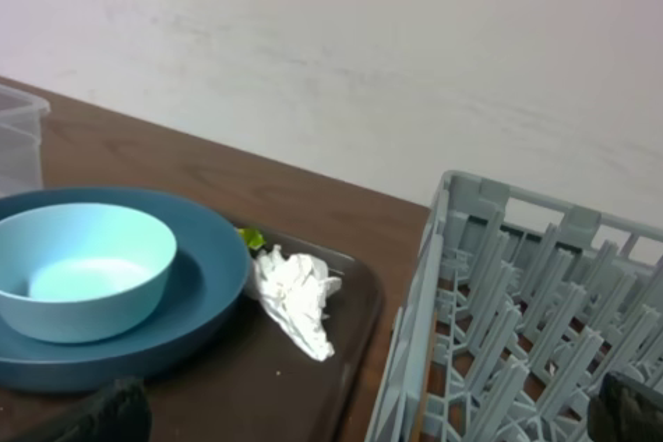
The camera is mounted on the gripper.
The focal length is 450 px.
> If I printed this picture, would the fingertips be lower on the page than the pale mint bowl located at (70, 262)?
Yes.
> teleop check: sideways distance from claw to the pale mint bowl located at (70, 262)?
Left 22.4 centimetres.
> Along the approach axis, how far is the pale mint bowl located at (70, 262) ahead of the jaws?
23.4 centimetres.
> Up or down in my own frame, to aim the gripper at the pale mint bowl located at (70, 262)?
Down.
